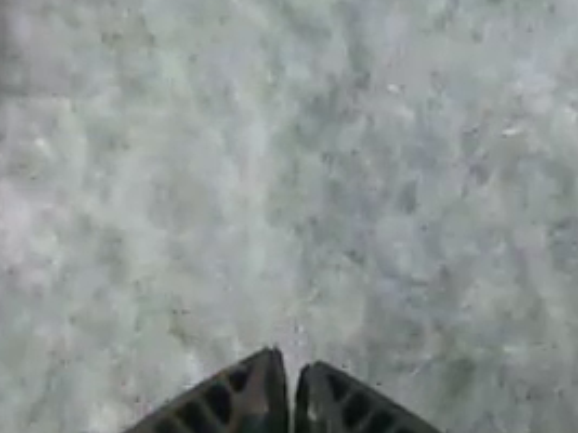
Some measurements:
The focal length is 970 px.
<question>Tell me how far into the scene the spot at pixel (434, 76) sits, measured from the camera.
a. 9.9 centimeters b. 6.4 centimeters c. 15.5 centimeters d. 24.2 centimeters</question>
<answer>c.</answer>
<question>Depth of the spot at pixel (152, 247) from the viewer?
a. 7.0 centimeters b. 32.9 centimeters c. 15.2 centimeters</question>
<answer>c.</answer>
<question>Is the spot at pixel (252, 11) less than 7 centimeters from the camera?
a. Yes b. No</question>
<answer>b.</answer>
